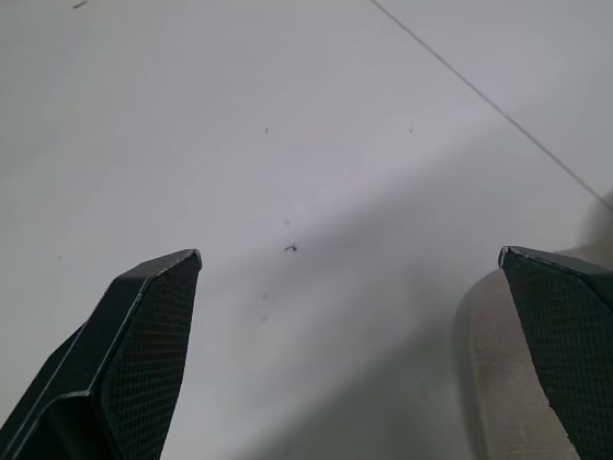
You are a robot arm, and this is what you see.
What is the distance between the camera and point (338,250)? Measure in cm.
22.3 centimeters
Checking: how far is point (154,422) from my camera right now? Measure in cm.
7.2 centimeters
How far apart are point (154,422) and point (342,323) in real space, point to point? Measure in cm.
13.7 centimeters
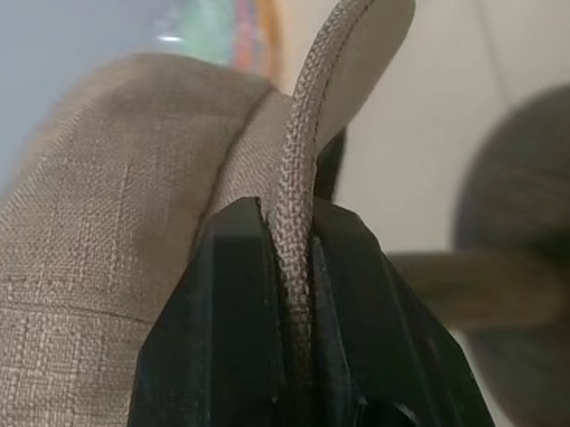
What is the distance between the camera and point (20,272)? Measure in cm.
10.5 centimeters
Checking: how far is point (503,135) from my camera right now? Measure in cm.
23.8 centimeters
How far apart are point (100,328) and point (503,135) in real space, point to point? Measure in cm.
18.6 centimeters
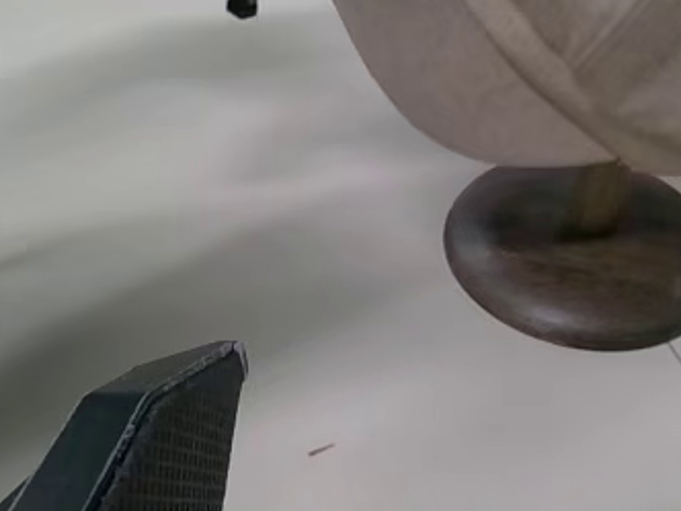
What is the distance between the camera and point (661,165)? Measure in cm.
32.8 centimeters
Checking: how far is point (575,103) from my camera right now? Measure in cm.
30.9 centimeters
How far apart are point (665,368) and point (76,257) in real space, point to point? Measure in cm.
30.7 centimeters
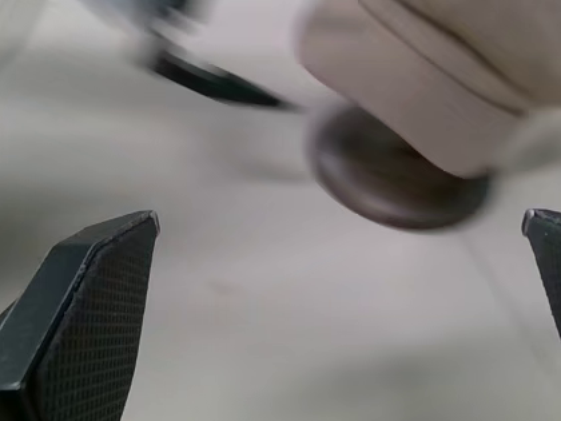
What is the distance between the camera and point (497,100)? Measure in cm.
33.4 centimeters
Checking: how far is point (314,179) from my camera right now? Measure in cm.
41.3 centimeters
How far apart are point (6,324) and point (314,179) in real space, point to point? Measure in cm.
35.7 centimeters
